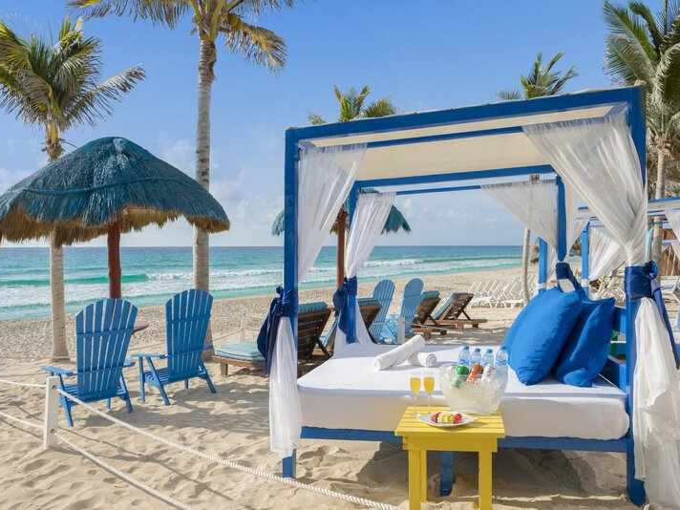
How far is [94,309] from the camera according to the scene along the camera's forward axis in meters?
4.31

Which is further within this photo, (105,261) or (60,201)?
(105,261)

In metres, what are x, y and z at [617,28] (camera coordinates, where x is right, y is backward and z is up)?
(6.94, -13.48, 5.68)

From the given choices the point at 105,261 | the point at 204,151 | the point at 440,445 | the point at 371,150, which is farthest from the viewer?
the point at 105,261

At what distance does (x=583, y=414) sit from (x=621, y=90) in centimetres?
180

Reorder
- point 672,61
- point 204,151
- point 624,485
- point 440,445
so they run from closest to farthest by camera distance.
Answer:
1. point 440,445
2. point 624,485
3. point 204,151
4. point 672,61

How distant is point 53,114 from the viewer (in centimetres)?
734

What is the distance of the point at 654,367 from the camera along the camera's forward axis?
9.12 feet

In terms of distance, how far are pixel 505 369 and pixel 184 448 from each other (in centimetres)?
177

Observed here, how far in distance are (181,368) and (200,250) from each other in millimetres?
2174

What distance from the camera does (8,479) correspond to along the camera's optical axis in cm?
314

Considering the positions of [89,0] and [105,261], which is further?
[105,261]

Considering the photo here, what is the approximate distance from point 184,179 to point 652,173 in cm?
2024

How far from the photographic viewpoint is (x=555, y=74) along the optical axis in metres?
14.9

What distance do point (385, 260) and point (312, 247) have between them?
50525 mm

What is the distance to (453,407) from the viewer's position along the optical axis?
2.87m

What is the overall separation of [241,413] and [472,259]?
55.8 meters

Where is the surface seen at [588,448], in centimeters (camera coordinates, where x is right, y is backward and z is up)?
(135, -293, -105)

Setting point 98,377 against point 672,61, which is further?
point 672,61

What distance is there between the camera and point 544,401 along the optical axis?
2.95m

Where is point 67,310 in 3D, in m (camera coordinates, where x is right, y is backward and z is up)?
(-10.01, -19.73, -2.05)

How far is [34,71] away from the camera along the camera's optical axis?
7.11 metres

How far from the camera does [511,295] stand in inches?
542
